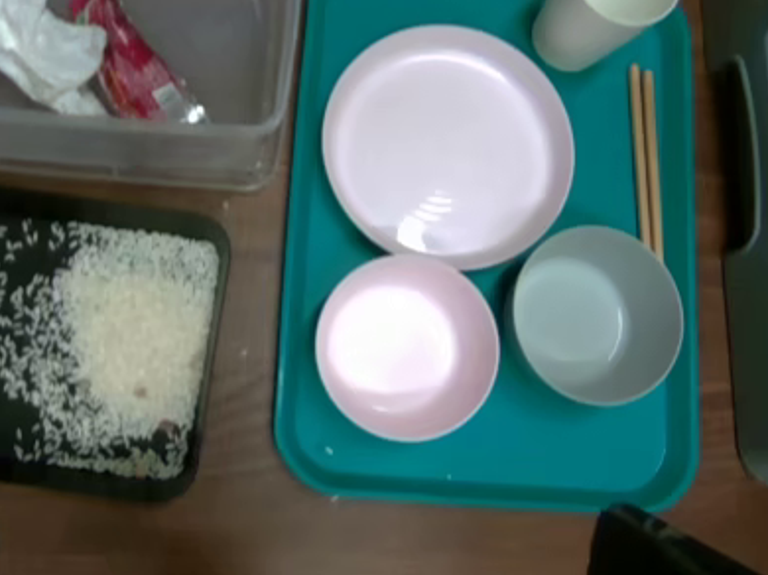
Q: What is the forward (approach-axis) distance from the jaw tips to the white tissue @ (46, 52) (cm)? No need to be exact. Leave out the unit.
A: 39
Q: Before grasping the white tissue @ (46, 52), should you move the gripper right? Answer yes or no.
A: no
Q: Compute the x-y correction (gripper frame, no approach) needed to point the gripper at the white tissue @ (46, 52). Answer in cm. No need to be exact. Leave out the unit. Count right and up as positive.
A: -17, 3
